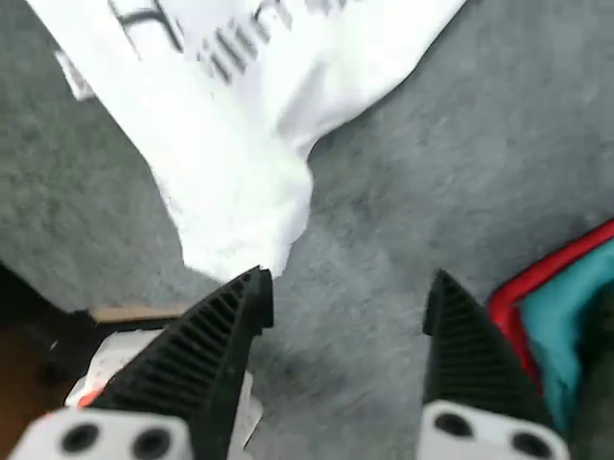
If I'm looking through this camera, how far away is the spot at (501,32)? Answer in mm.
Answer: It's 175 mm away.
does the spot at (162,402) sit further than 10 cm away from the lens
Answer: no
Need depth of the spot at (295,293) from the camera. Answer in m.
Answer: It's roughly 0.23 m from the lens.
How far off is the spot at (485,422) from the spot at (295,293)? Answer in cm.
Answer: Roughly 16 cm.
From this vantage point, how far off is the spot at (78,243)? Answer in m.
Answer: Roughly 0.22 m from the viewpoint.
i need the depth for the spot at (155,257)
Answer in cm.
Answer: Depth: 22 cm.
